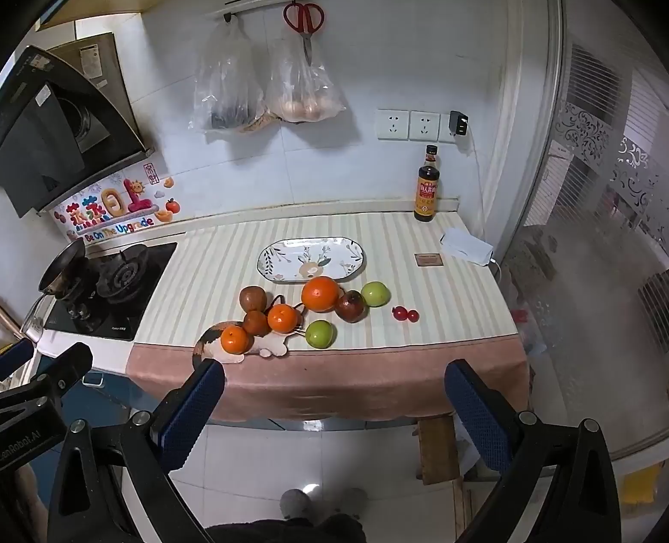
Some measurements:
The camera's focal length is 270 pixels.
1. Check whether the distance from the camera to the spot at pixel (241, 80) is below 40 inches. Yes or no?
yes
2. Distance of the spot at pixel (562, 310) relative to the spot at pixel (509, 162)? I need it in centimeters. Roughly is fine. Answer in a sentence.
The distance separating the spot at pixel (509, 162) and the spot at pixel (562, 310) is roughly 41 centimeters.
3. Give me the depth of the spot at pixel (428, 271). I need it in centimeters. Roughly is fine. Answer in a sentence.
Relative to the camera, the spot at pixel (428, 271) sits at a depth of 66 centimeters.
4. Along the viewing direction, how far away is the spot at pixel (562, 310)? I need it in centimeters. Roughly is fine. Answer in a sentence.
The depth of the spot at pixel (562, 310) is 48 centimeters.
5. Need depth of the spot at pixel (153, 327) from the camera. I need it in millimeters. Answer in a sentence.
The distance between the lens and the spot at pixel (153, 327) is 588 millimeters.
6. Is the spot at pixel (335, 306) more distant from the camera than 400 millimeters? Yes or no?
yes
